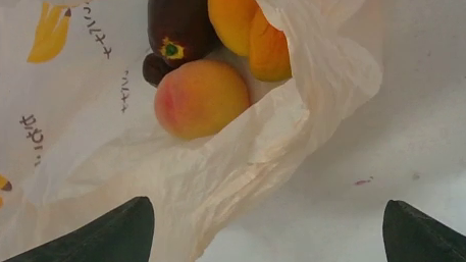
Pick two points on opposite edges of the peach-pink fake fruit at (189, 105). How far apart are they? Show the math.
Real size ≈ 7.6 cm
Edge pixels: (163, 127), (234, 69)
Size in the image = √((234 - 163)² + (127 - 69)²) = 92 px
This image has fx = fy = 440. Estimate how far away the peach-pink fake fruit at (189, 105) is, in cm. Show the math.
Depth = focal length · real size / size in the image = 440 · 7.6 / 92 = 36.3 cm
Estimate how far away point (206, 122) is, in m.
0.363
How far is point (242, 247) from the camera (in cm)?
40.7
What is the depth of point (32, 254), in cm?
9.5
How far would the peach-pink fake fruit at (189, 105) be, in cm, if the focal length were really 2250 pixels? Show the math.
Depth = focal length · real size / size in the image = 2250 · 7.6 / 92 = 185.9 cm
